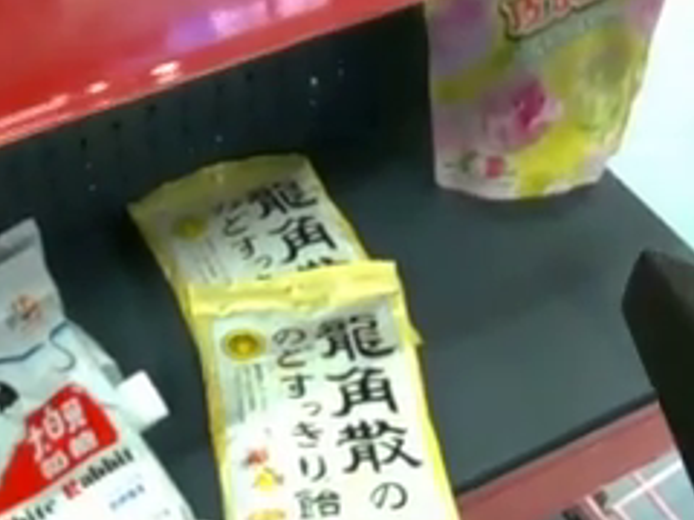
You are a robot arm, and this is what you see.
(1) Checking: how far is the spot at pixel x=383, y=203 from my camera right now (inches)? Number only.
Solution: 27.1
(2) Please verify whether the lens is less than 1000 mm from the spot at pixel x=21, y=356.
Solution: Yes
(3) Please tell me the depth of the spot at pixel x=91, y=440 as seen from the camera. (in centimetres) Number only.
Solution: 50.9
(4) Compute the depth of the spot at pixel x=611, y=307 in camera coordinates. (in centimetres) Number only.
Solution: 64.9
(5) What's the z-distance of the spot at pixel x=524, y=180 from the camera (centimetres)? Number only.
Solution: 68.3
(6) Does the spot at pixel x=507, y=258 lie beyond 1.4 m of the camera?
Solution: No
